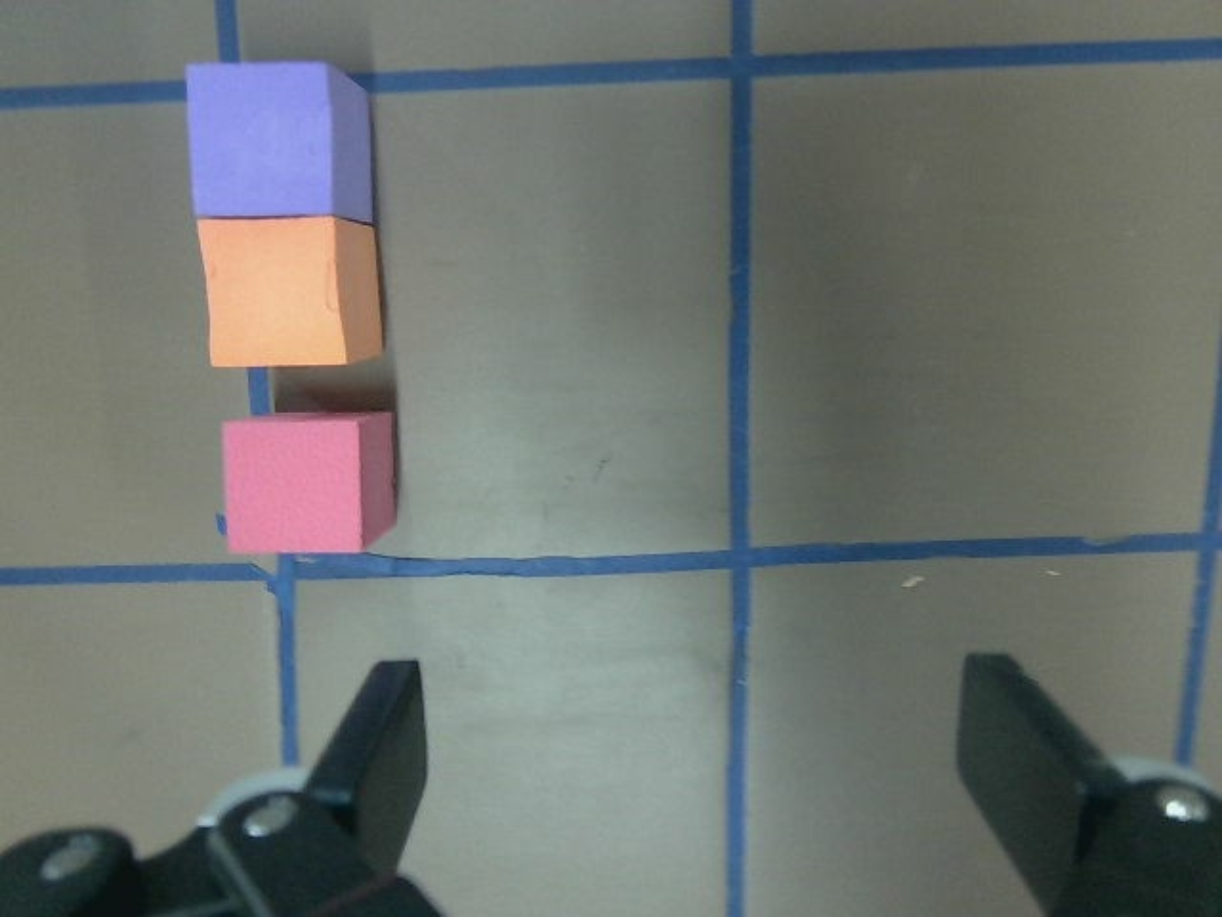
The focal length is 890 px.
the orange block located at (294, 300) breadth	7 cm
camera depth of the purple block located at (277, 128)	36 cm
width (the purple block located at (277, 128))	7 cm
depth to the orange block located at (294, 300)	37 cm
